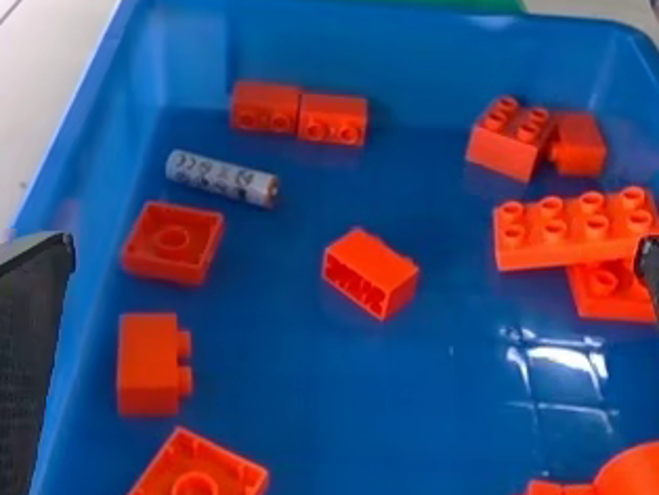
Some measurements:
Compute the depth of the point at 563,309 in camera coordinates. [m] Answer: I'd say 0.309 metres.
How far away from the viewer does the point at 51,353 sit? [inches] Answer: About 3.7 inches from the camera.
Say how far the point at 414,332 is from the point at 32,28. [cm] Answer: About 28.3 centimetres, straight-line.
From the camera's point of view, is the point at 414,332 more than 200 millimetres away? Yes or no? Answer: Yes
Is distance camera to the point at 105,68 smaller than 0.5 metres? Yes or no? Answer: Yes
